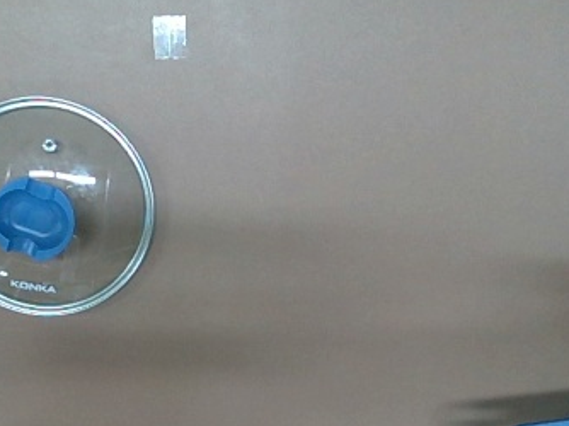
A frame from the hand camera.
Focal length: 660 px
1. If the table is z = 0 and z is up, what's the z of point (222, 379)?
Relative to the table, the height of point (222, 379) is 0.000 m.
